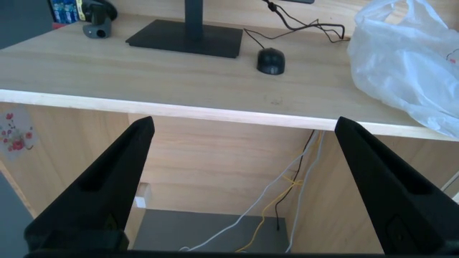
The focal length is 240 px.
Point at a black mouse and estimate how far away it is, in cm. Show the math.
Pixel: (271, 57)
Endpoints: (257, 60), (284, 62)
Size in the image = sqrt((284 - 257)^2 + (62 - 60)^2) = 27 px
Physical size ≈ 4.9 cm
Distance from the camera = focal length * physical size / size in the image = 240 * 4.9 / 27 = 43.6 cm
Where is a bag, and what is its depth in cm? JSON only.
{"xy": [404, 54], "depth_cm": 31.0}
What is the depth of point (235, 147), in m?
0.940
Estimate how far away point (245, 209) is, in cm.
115.3
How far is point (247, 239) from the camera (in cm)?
110.0
